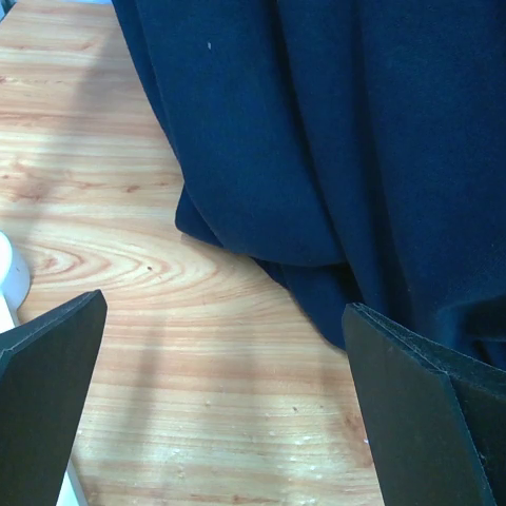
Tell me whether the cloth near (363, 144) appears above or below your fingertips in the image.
above

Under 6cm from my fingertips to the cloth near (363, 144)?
no

